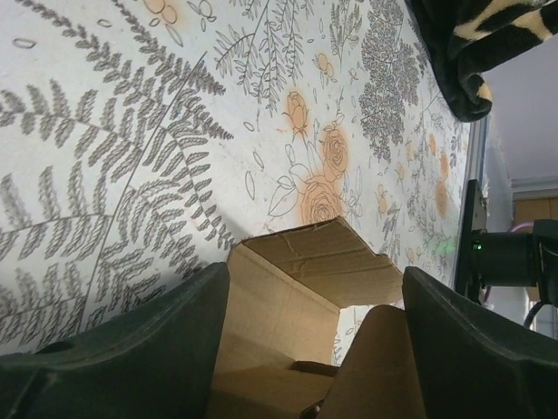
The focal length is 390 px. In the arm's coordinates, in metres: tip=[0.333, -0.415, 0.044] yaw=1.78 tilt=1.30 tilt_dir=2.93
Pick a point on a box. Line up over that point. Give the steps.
Box: at (308, 272)
Spot straight below the gripper: (254, 274)
Gap right in the image ~ 0.020 m
Gap up in the image ~ 0.003 m
Image right, in the arm's axes = (cos(yaw), sin(yaw)) = (cos(1.78), sin(1.78)) = (-0.208, 0.978)
Image up, in the arm's axes = (-sin(yaw), cos(yaw)) = (-0.978, -0.208)
Move = gap right * image right + gap up * image up = 0.020 * (-0.208, 0.978) + 0.003 * (-0.978, -0.208) = (-0.007, 0.019) m
Goal = tip + move = (0.333, -0.415) + (-0.007, 0.019) = (0.326, -0.396) m
Distance to move = sqrt((-0.007)**2 + 0.019**2) = 0.02025 m
Lined up to begin with (within 0.02 m)? 0.02025 >= 0.02, so no
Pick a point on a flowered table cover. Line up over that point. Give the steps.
Flowered table cover: at (163, 127)
Spot straight below the gripper: (254, 274)
Gap right in the image ~ -0.049 m
Gap up in the image ~ 0.049 m
Image right, in the arm's axes = (cos(yaw), sin(yaw)) = (cos(1.78), sin(1.78)) = (-0.208, 0.978)
Image up, in the arm's axes = (-sin(yaw), cos(yaw)) = (-0.978, -0.208)
Move = gap right * image right + gap up * image up = -0.049 * (-0.208, 0.978) + 0.049 * (-0.978, -0.208) = (-0.038, -0.058) m
Goal = tip + move = (0.333, -0.415) + (-0.038, -0.058) = (0.295, -0.473) m
Distance to move = sqrt((-0.038)**2 + (-0.058)**2) = 0.069 m
Lined up to begin with (within 0.02 m)? 0.069 >= 0.02, so no
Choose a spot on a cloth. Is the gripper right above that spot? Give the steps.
Cloth: at (479, 32)
Spot straight below the gripper: (254, 274)
Gap right in the image ~ 0.211 m
Gap up in the image ~ 0.227 m
Image right, in the arm's axes = (cos(yaw), sin(yaw)) = (cos(1.78), sin(1.78)) = (-0.208, 0.978)
Image up, in the arm's axes = (-sin(yaw), cos(yaw)) = (-0.978, -0.208)
Move = gap right * image right + gap up * image up = 0.211 * (-0.208, 0.978) + 0.227 * (-0.978, -0.208) = (-0.266, 0.159) m
Goal = tip + move = (0.333, -0.415) + (-0.266, 0.159) = (0.067, -0.256) m
Distance to move = sqrt((-0.266)**2 + 0.159**2) = 0.310 m
Lined up (within 0.02 m)? 0.310 >= 0.02, so no
